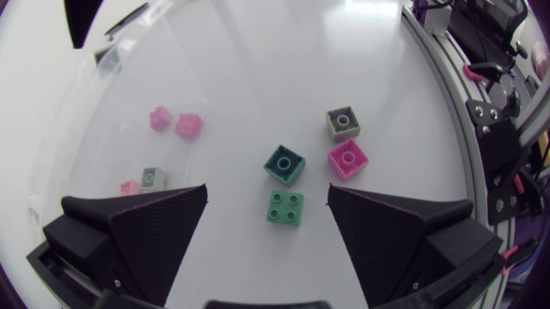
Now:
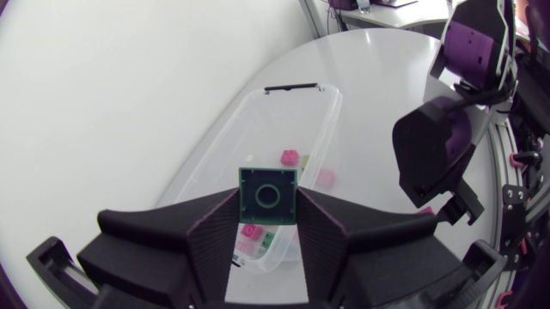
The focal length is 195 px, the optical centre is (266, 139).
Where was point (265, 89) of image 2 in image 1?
[106, 34]
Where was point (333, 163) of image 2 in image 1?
[201, 108]
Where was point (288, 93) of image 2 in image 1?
[125, 30]
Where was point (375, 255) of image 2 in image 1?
on the gripper
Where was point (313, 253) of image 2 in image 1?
on the gripper
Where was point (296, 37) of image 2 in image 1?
out of view
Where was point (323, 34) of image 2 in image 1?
out of view
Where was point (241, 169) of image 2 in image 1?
moved
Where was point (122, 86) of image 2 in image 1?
out of view
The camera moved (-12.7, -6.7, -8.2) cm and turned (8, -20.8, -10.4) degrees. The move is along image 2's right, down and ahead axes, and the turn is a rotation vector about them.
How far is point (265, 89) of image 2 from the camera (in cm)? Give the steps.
Same point in image 1: (106, 34)
Lens distortion: too large to triangulate
Depth by eye ≈ 36.1 cm
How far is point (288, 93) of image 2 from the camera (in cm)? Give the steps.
Same point in image 1: (125, 30)
Lens distortion: too large to triangulate
Depth by eye ≈ 34.7 cm
